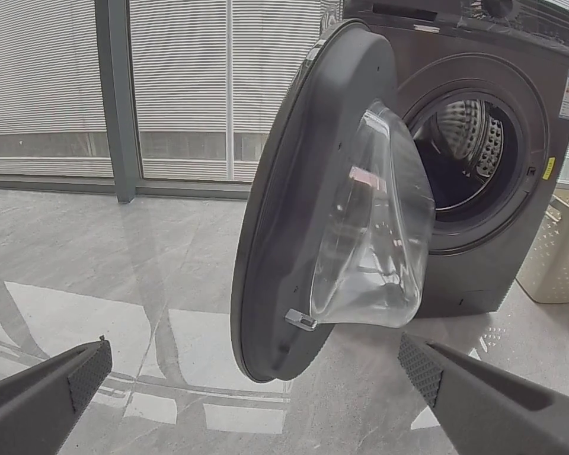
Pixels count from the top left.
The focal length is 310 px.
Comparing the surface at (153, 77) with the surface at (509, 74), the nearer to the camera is the surface at (509, 74).
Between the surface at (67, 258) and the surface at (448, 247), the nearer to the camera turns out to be the surface at (448, 247).
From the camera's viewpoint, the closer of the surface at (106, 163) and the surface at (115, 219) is the surface at (115, 219).
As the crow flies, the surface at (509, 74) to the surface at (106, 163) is 1608mm.
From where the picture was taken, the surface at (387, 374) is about 708mm away.
